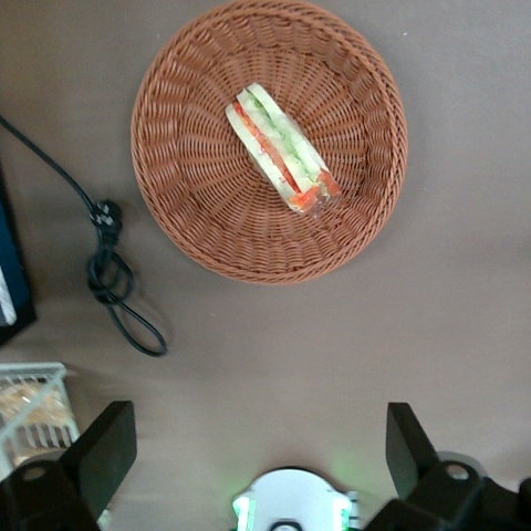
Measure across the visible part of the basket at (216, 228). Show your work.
Real size ≈ 29.0 cm
Edge pixels: (131, 141), (407, 141)
Size in the image = 407 − 131 = 276 px
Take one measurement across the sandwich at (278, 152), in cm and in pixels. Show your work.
Real size ≈ 5.1 cm
Edge pixels: (259, 167), (302, 135)
Size in the image = √((302 − 259)² + (167 − 135)²) = 54 px
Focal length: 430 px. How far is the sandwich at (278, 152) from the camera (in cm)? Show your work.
Depth = focal length × real size ÷ size in the image = 430 × 5.1 ÷ 54 = 40.6 cm
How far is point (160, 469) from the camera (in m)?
0.697
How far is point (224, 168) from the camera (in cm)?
49.8
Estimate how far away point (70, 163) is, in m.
0.519
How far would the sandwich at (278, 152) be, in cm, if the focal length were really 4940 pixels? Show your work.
Depth = focal length × real size ÷ size in the image = 4940 × 5.1 ÷ 54 = 466.6 cm
